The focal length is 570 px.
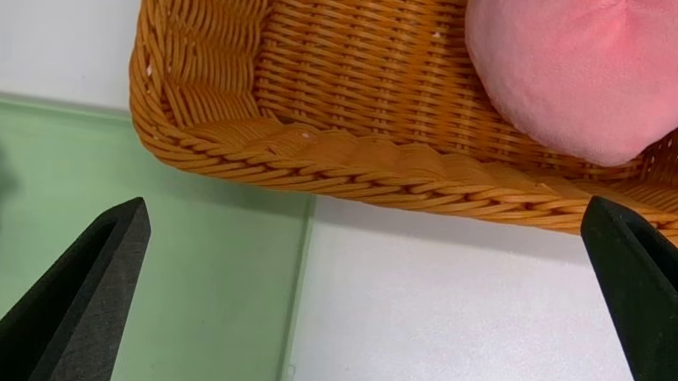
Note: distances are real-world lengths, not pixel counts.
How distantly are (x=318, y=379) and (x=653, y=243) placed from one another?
250 millimetres

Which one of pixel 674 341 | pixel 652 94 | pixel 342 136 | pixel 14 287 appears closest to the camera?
pixel 674 341

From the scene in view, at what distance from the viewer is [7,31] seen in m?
0.356

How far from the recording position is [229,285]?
0.328 m

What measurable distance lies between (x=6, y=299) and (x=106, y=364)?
29.2 centimetres

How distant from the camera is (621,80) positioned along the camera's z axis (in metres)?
0.243

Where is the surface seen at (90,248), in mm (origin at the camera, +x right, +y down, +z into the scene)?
(-44, 10, 97)

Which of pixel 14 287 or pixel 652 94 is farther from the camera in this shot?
pixel 14 287

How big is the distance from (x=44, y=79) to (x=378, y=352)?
0.863ft

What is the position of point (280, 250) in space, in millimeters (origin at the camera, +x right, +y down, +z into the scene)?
(-34, 35, 329)

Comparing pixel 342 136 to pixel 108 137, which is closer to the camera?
pixel 342 136

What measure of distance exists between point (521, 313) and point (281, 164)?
16.9cm

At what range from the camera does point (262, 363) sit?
0.321 metres

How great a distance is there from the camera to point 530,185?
0.860 feet

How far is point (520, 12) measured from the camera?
0.250 m

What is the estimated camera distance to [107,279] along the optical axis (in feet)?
0.302

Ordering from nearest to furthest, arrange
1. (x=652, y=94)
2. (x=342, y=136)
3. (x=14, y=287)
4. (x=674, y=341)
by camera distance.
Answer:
(x=674, y=341) → (x=652, y=94) → (x=342, y=136) → (x=14, y=287)

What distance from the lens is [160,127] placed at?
0.824 feet

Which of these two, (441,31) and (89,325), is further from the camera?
(441,31)

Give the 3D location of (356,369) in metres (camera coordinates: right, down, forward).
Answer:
(0.010, 0.103, 0.320)

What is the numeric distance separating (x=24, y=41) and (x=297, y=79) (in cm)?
17.7

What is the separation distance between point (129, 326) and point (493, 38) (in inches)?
9.91

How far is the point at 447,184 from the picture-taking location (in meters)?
0.242
